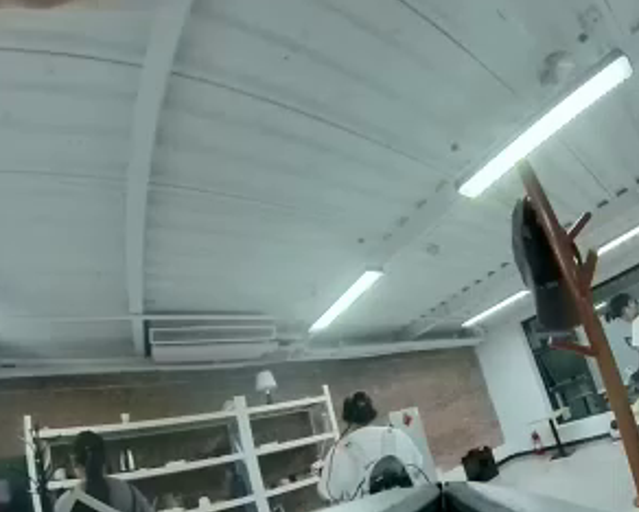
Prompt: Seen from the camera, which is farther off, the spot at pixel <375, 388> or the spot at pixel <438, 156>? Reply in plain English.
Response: The spot at pixel <375, 388>, by depth.

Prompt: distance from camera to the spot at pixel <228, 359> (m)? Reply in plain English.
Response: Somewhere near 3.99 m.

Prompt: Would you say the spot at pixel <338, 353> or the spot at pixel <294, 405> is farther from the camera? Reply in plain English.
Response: The spot at pixel <338, 353> is deeper.

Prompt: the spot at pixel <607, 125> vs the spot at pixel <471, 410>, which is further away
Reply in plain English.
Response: The spot at pixel <471, 410>, I'd say.

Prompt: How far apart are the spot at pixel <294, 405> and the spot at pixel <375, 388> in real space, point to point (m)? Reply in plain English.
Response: It comes to 1.57 m.

